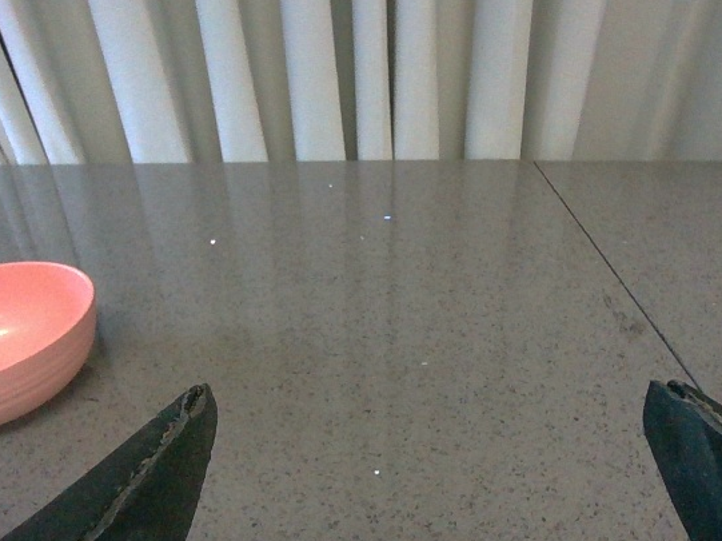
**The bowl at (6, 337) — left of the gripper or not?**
Yes

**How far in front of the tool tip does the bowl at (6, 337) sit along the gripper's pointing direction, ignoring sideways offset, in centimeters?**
22.1 centimeters in the pointing direction.

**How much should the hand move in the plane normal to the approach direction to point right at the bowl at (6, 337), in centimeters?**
The gripper should go 26.4 centimeters to the left and 15.2 centimeters down.

